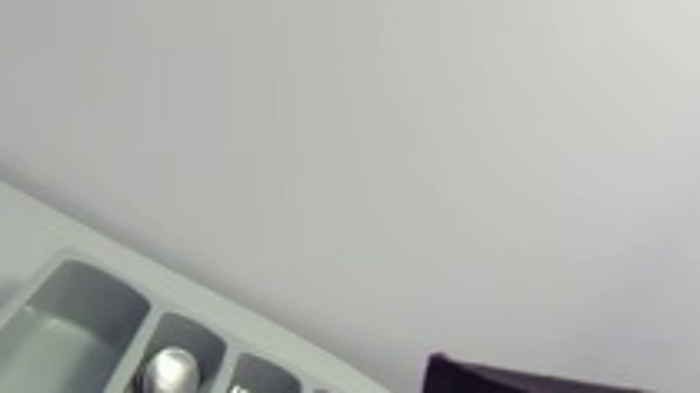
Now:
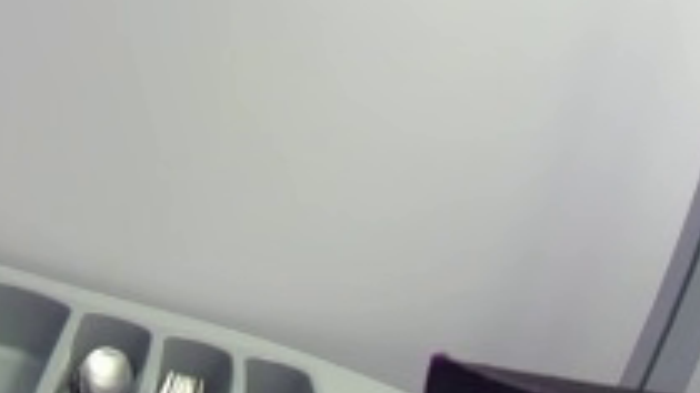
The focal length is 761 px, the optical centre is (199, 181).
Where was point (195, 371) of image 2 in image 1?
[262, 390]
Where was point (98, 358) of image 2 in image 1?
[167, 359]
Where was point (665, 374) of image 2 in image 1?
out of view
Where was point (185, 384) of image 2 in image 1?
out of view
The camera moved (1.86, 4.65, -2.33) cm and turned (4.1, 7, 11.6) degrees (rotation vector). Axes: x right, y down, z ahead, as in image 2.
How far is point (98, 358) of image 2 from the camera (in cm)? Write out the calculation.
Same point in image 1: (167, 359)
Lens distortion: small
With the camera's turn undone = (167, 359) rotated by (-4.1, -7, -11.6) degrees = (115, 432)
Disparity in y = 432 - 358 = 74 px
Pixels from centre = 432 - 181 = 251 px
Depth = (focal length * move down - pixels from centre * move ahead) / disparity = (761 * 4.65 - 251 * (-2.33)) / 74 = (3538.65 - (-584.83)) / 74 = 4123.48 / 74 = 55.7 cm
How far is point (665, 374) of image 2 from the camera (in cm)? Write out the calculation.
Same point in image 1: out of view, so can't triangulate
Depth by eye: about 61.6 cm
